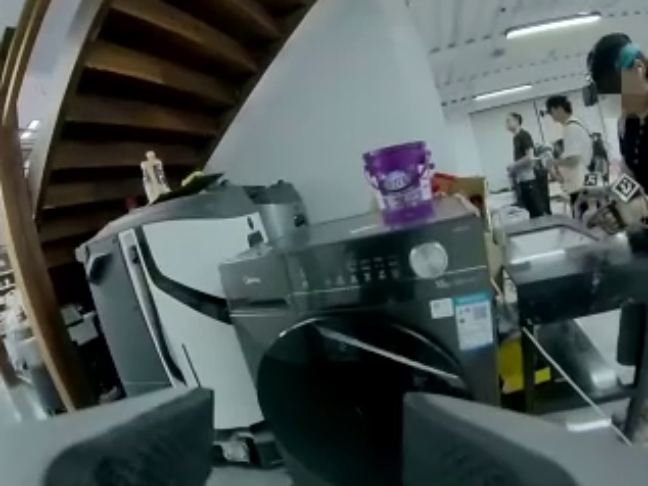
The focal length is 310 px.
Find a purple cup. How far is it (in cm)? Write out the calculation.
Location: (399, 174)
Edges: (375, 188), (430, 173)
Span in pixels = sqrt((430 - 375)^2 + (188 - 173)^2) = 57 px
Physical span ≈ 13.7 cm
Depth = focal length * physical span / span in pixels = 310 * 13.7 / 57 = 74.5 cm
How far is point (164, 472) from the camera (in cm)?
6.7
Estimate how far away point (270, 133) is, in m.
2.059
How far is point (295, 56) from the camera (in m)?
1.918
